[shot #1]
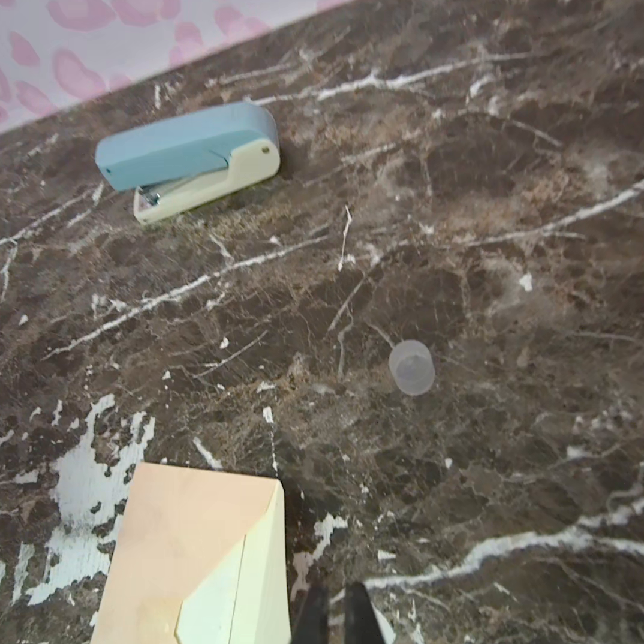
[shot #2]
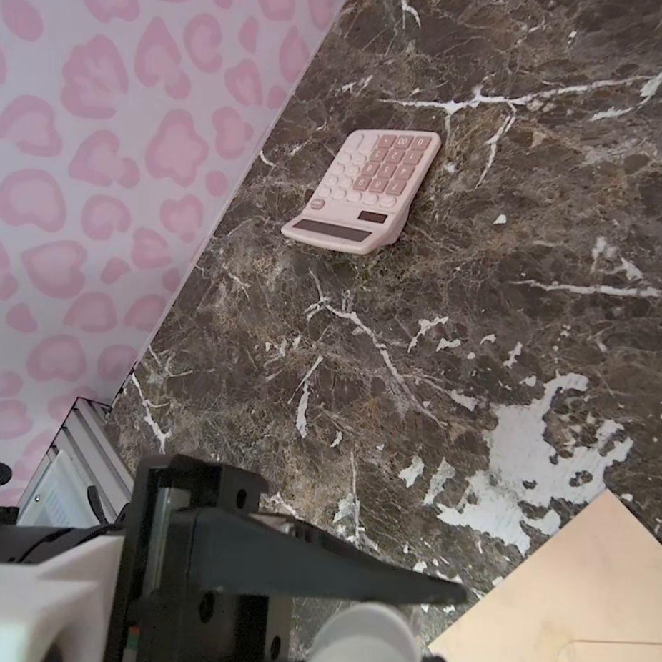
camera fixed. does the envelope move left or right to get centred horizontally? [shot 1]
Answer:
Right.
